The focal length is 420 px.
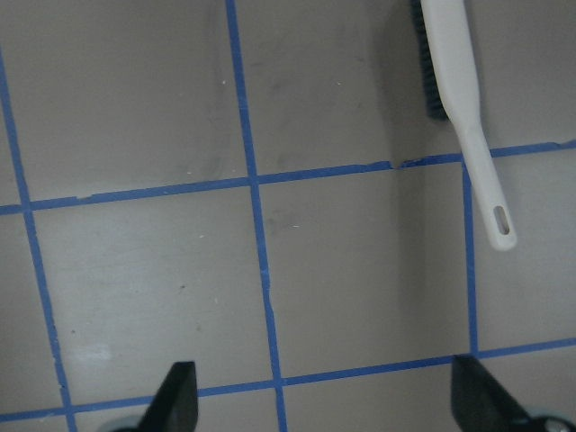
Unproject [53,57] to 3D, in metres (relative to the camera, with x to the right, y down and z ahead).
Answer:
(-0.240, -0.163, 0.424)

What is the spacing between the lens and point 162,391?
0.12 metres

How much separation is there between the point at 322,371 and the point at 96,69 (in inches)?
16.33

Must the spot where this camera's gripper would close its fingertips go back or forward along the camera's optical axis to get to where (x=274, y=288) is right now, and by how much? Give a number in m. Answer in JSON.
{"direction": "forward", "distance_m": 0.315}

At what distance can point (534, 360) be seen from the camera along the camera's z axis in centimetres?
50.9

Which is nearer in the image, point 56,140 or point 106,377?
point 56,140

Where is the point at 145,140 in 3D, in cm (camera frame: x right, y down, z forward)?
(-15.2, -8.1, 44.2)

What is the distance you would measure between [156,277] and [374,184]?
0.867ft

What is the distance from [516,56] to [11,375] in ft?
2.18

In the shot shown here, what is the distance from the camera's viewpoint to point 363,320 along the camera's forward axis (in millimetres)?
487

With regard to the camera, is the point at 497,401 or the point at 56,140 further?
the point at 56,140

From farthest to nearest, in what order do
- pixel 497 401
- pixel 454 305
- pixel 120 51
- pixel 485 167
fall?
1. pixel 454 305
2. pixel 120 51
3. pixel 485 167
4. pixel 497 401

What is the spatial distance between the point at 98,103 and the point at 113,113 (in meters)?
0.02

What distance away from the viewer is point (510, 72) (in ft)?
1.49

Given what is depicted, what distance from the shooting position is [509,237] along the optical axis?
385 millimetres

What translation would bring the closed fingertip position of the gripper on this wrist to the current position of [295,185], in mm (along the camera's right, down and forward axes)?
(-5, -92, 299)

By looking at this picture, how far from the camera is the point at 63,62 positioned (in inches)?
16.73

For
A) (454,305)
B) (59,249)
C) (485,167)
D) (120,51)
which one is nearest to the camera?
(485,167)

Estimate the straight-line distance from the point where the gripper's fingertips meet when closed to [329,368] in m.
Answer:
0.36

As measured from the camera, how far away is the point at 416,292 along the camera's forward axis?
1.595ft

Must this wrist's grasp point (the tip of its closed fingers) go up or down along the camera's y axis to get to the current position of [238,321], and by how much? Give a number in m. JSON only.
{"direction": "down", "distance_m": 0.062}

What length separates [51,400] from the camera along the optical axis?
1.576ft

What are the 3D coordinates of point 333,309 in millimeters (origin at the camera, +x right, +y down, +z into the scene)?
(51, 106, 483)

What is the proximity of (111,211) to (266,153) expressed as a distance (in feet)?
0.59

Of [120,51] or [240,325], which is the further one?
[240,325]

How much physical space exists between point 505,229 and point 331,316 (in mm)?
207

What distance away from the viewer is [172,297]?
47.0 centimetres
